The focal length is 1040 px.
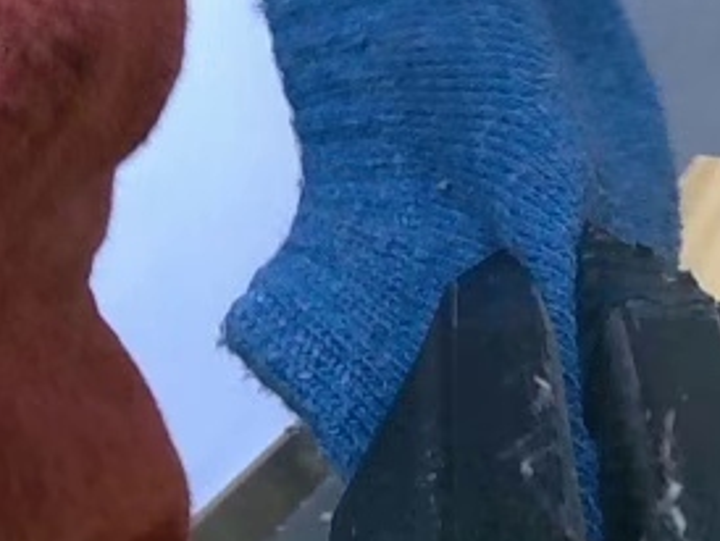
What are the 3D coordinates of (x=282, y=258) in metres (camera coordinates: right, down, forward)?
(-0.008, -0.001, 0.108)

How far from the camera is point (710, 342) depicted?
7.5 centimetres

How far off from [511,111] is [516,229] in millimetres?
13

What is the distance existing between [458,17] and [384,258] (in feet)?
0.09

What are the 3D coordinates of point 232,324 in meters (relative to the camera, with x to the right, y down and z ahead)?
(-0.013, 0.005, 0.105)

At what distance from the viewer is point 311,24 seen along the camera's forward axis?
0.373 ft

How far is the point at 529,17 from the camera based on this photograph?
11.1 centimetres

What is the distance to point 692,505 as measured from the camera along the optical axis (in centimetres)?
6.2

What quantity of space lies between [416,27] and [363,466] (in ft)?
0.18

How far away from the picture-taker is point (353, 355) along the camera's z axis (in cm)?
9.6

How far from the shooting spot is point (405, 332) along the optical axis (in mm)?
95

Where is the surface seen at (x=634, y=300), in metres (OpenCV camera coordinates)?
(0.023, 0.003, 0.085)

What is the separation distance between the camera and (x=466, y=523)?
0.207 feet

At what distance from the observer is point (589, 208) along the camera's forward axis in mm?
105

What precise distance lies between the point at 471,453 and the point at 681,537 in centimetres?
1.4

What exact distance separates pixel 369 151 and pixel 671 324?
0.04 meters

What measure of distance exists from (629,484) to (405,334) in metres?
0.03

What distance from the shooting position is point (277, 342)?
0.10 meters
